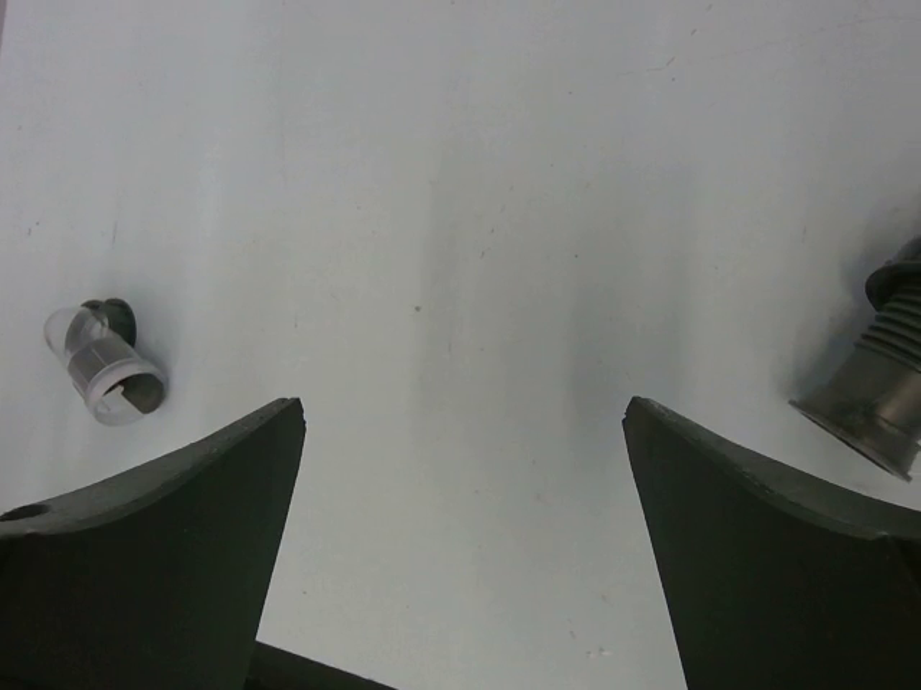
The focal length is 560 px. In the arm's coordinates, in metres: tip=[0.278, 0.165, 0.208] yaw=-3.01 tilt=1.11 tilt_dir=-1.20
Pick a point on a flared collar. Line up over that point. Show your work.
Flared collar: at (871, 403)
Going straight down, the gripper lands at: (616, 430)
Error right in the image: about 0.122 m
Error up in the image: about 0.009 m
Image right, in the arm's axes = (cos(yaw), sin(yaw)) = (cos(-3.01), sin(-3.01)) = (-0.991, -0.131)
Image up, in the arm's axes = (-sin(yaw), cos(yaw)) = (0.131, -0.991)
Move = error right * image right + error up * image up = 0.122 * (-0.991, -0.131) + 0.009 * (0.131, -0.991) = (-0.120, -0.025) m
Goal = tip + move = (0.278, 0.165) + (-0.120, -0.025) = (0.158, 0.140) m
Distance to move = sqrt((-0.120)^2 + (-0.025)^2) = 0.123 m
Lined up before moving (within 0.02 m)? 0.123 >= 0.02, so no
